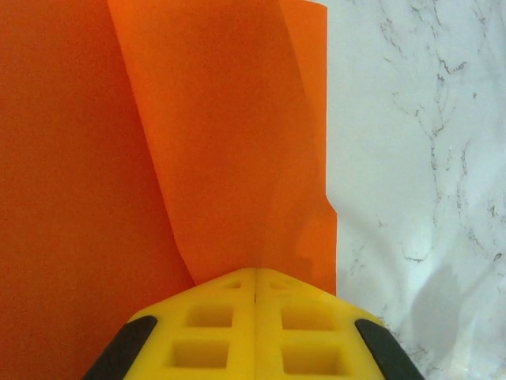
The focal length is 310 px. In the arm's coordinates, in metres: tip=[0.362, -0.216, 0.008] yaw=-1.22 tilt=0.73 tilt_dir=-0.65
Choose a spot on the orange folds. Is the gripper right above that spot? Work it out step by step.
Orange folds: at (221, 135)
Where the gripper would land: (255, 285)
Offset right in the picture ≈ -0.015 m
Offset up in the picture ≈ 0.045 m
Picture right, in the arm's axes = (cos(yaw), sin(yaw)) = (cos(-1.22), sin(-1.22)) = (0.344, -0.939)
Picture up, in the arm's axes = (-sin(yaw), cos(yaw)) = (0.939, 0.344)
Move = offset right × picture right + offset up × picture up = -0.015 × (0.344, -0.939) + 0.045 × (0.939, 0.344) = (0.037, 0.030) m
Target = tip + move = (0.362, -0.216) + (0.037, 0.030) = (0.399, -0.186) m
Length of the move = √(0.037² + 0.030²) = 0.048 m
Lined up (within 0.02 m)? 0.048 ≥ 0.02, so no
